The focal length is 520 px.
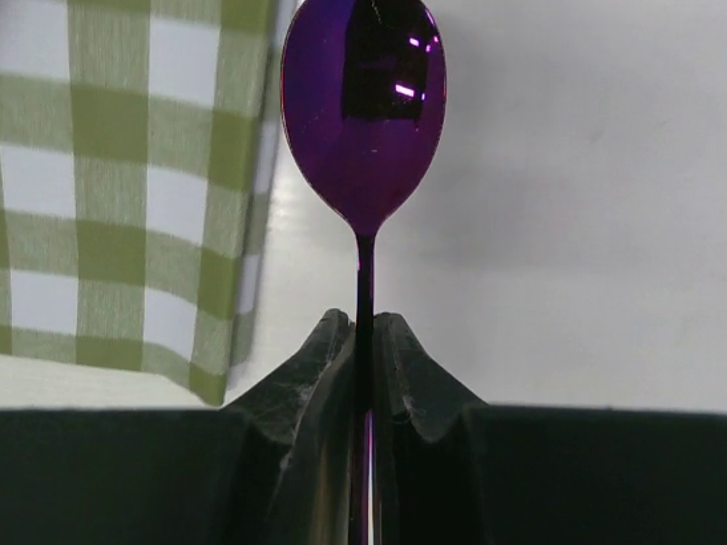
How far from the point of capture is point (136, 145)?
0.583ft

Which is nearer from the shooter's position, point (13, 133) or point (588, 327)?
point (13, 133)

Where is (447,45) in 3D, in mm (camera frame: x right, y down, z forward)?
(27, -74, 168)

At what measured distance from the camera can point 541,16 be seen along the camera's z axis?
0.164m

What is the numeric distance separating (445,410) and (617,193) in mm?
147

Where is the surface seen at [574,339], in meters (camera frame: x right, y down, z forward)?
(0.089, 0.028, 0.217)

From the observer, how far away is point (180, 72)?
0.166 metres

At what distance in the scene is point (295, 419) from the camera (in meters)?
0.075

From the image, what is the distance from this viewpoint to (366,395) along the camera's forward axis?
0.121m

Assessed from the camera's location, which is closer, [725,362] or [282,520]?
[282,520]

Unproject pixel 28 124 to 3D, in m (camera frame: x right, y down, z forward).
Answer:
(-0.113, -0.050, 0.175)

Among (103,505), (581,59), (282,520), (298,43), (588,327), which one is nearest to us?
(103,505)

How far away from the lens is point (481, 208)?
19.2cm

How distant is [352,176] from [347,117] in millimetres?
13

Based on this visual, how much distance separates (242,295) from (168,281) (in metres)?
0.030

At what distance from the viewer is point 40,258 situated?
19.5 cm

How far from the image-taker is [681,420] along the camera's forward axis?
0.109ft

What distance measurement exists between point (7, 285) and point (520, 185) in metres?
0.196

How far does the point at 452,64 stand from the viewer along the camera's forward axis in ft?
0.559

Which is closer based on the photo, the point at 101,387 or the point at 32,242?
the point at 32,242

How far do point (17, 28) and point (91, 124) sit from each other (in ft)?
0.111

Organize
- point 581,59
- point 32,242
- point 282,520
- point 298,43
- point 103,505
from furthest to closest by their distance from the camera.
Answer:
point 32,242
point 581,59
point 298,43
point 282,520
point 103,505
